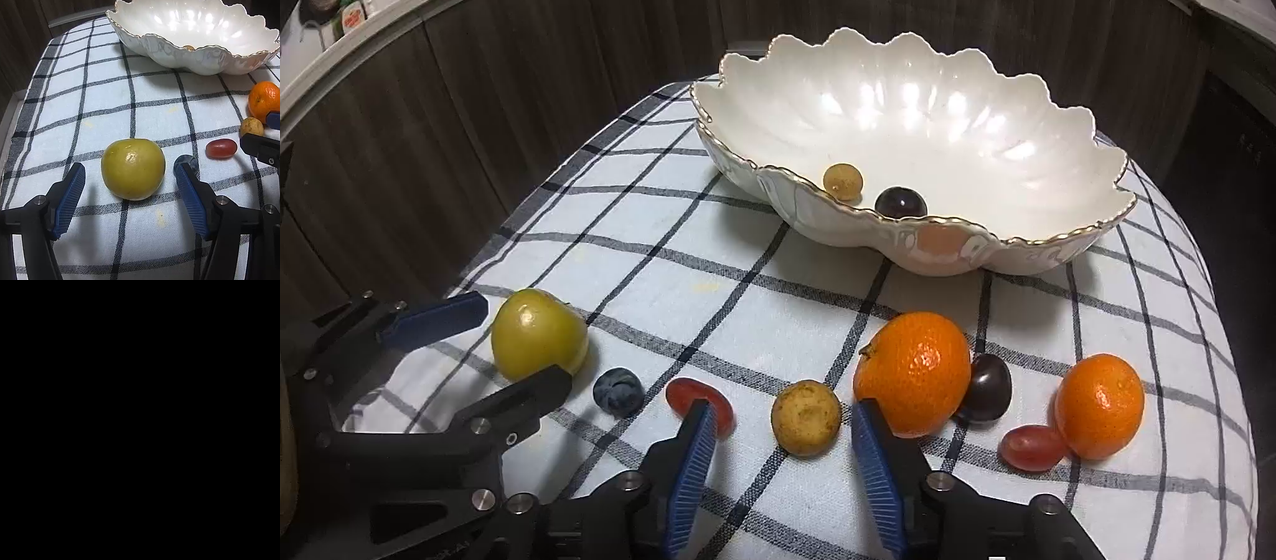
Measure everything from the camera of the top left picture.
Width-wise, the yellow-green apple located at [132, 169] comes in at 0.044 m.
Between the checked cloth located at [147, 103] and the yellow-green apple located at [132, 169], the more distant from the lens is the checked cloth.
